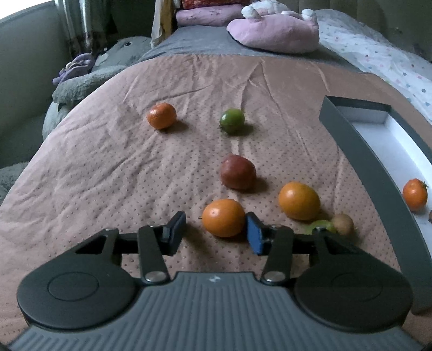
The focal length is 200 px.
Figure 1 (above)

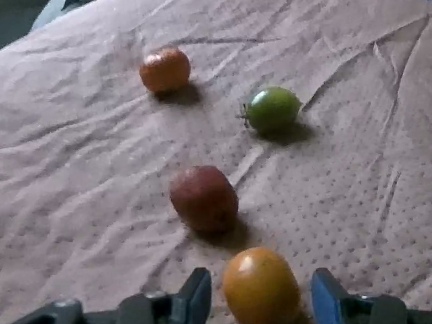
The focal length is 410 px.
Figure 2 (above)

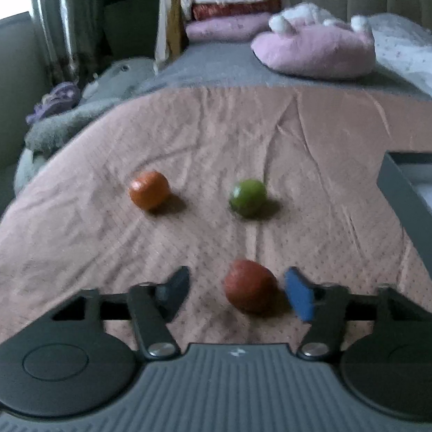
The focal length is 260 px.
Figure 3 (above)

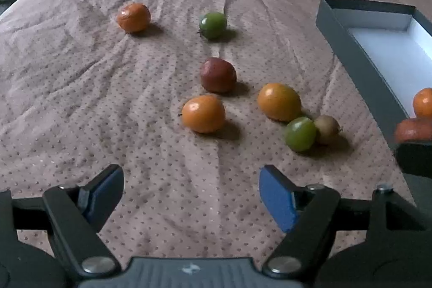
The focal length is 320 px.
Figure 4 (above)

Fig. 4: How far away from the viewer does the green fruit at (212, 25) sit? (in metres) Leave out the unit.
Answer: 0.359
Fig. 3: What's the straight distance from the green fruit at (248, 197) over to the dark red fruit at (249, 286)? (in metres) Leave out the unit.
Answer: 0.090
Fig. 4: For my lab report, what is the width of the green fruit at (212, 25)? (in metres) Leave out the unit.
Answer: 0.033
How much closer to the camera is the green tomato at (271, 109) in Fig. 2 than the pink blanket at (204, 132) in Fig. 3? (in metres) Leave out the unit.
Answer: 0.069
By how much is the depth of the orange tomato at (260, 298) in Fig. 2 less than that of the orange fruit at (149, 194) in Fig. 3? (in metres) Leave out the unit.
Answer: 0.068
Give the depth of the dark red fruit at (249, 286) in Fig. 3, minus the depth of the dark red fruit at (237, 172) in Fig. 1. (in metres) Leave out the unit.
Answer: -0.027
